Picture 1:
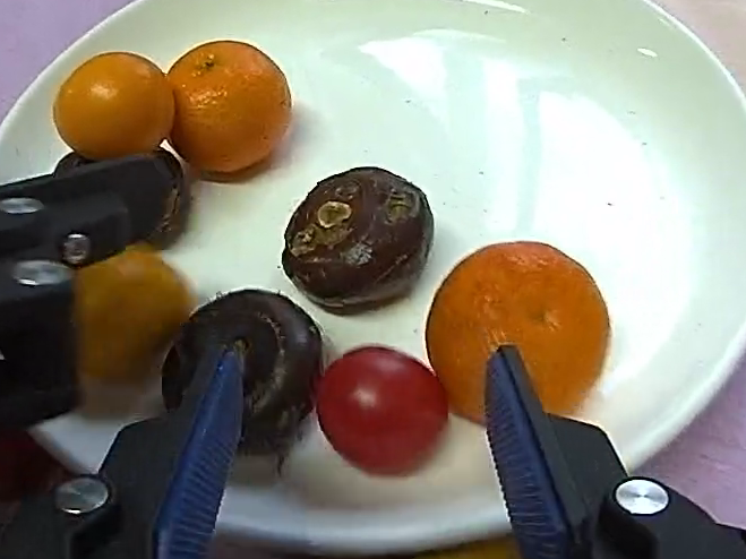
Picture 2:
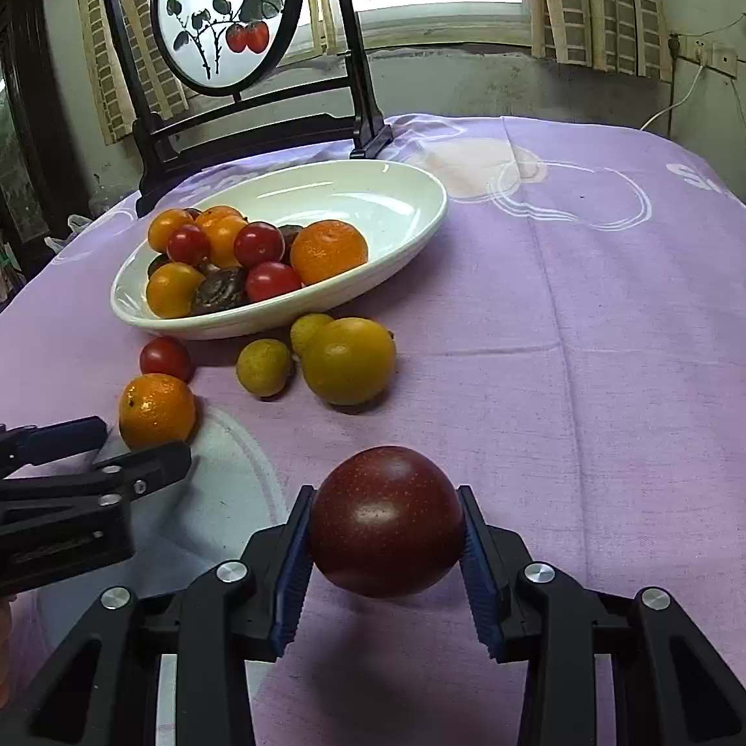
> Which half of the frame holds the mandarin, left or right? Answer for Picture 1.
right
